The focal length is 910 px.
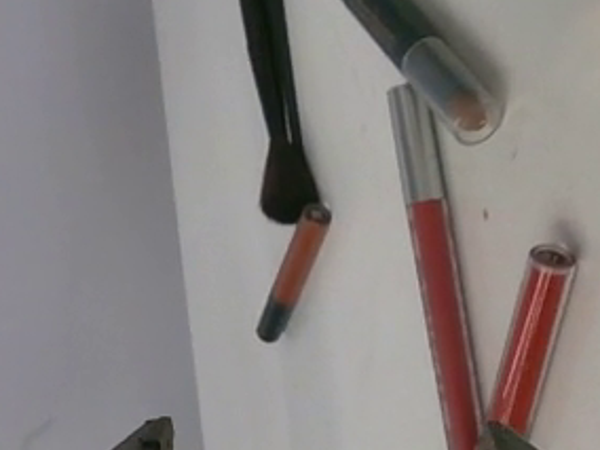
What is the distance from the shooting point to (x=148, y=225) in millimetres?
713

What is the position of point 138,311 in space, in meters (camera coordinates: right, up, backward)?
(-0.126, -0.069, -0.715)

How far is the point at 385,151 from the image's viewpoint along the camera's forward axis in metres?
0.346

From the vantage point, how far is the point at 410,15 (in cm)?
30.2

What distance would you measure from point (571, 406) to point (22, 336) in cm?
51.8

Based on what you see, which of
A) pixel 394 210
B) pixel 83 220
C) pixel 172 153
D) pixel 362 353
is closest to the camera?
pixel 394 210

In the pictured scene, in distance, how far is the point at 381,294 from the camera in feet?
1.190

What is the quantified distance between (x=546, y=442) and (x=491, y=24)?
12.6cm

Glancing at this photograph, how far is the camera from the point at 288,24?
0.424 meters

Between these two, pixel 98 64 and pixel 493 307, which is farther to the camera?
pixel 98 64

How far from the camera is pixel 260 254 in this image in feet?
1.631

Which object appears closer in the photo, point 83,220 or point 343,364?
point 343,364

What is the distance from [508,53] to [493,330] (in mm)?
85

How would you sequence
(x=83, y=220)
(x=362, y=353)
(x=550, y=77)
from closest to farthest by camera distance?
(x=550, y=77) < (x=362, y=353) < (x=83, y=220)

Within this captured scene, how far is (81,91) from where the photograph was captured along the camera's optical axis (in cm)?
68.8

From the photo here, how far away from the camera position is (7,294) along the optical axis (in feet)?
2.230

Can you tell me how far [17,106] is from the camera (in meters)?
0.674

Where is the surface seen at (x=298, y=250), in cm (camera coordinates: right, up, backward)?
(0.0, -1.2, -41.9)

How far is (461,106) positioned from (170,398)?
1.679ft

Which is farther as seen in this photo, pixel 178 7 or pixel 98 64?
pixel 98 64

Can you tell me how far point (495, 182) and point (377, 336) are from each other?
0.114 meters

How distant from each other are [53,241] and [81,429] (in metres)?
0.148

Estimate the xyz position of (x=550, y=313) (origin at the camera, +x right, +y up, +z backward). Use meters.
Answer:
(0.070, -0.025, -0.251)
